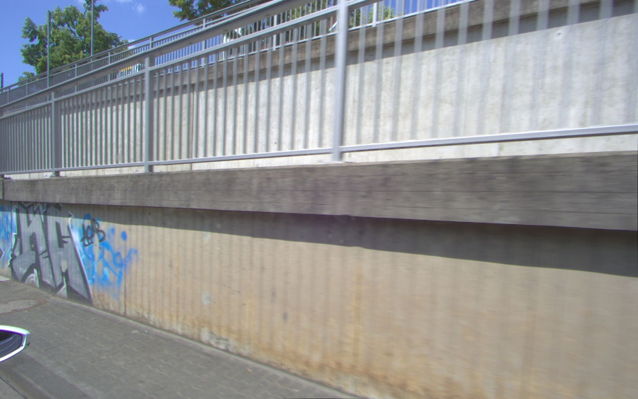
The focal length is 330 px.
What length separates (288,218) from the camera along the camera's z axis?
8.30 feet

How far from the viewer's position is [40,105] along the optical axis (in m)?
5.19

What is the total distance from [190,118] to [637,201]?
10.9 ft

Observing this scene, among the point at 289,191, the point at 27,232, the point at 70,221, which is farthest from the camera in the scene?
the point at 27,232

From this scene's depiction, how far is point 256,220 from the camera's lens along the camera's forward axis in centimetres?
271

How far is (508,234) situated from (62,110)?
233 inches

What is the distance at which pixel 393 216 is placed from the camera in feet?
6.53

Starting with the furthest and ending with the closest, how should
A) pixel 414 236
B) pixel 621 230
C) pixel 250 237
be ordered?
pixel 250 237
pixel 414 236
pixel 621 230

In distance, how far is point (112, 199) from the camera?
12.2ft

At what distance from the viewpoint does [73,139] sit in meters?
4.60

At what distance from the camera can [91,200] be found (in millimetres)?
3991

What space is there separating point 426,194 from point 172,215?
8.36 ft

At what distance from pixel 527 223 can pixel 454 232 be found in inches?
14.8

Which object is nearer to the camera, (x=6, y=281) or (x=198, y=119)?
(x=198, y=119)

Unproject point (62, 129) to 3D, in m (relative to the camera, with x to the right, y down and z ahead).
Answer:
(-3.83, -1.09, 4.85)

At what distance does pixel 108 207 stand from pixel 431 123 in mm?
4883

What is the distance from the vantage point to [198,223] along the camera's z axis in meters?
3.09

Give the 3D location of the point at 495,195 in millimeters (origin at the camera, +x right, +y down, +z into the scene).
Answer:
(922, -53, 1709)

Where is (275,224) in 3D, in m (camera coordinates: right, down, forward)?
(-0.35, 0.14, 2.60)

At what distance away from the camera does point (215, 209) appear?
2823mm

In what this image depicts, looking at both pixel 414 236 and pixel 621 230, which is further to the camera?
pixel 414 236

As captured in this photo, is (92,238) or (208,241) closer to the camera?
(208,241)

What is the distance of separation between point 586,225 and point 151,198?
3.48 meters
